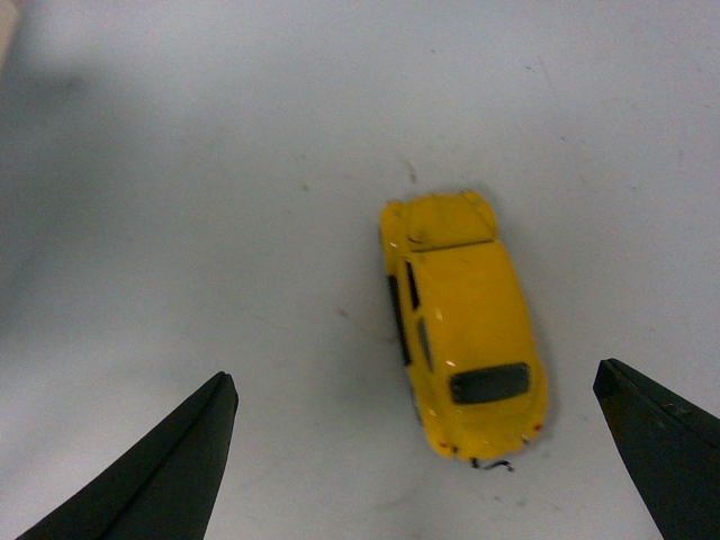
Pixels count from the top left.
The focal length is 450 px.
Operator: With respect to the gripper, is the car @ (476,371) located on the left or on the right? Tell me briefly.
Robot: Right, as far as I can tell.
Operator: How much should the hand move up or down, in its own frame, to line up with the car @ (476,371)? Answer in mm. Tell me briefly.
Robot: You'd move 26 millimeters down.
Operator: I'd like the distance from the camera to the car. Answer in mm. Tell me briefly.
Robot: Approximately 139 millimeters.
